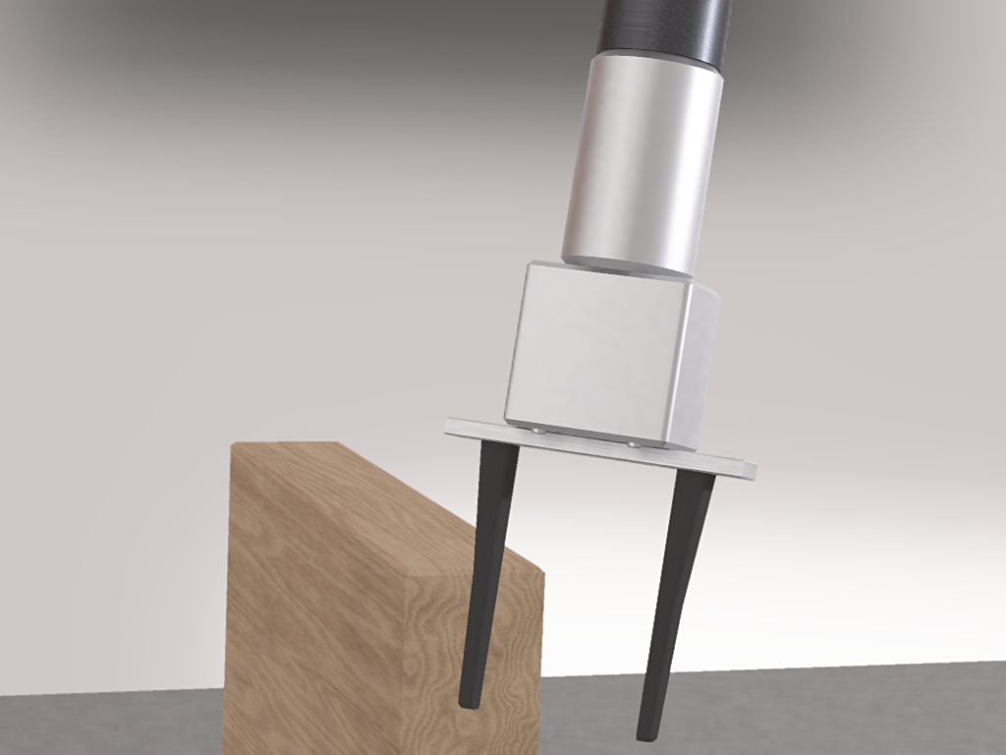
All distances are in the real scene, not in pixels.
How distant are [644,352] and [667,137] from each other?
7.2 cm

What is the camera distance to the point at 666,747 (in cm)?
522.7

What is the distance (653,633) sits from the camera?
879mm

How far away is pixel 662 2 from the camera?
883mm

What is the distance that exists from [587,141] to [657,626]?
6.44 inches

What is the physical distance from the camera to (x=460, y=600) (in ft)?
6.531

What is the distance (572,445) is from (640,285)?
0.059 metres

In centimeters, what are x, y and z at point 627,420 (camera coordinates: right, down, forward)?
(4.1, 1.4, 87.4)

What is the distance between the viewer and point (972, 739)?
5382 mm

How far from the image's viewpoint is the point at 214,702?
17.855ft

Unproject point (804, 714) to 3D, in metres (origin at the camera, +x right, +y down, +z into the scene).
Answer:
(0.627, 0.701, 5.538)

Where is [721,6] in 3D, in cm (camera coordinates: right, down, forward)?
(7.3, -12.4, 89.2)

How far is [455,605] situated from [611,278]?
1130 mm

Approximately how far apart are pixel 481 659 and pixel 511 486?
0.060m

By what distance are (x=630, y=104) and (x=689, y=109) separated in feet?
0.065

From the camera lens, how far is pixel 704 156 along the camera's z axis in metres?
0.891

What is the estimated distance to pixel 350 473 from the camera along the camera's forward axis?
2.414 meters

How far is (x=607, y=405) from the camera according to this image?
0.877 meters
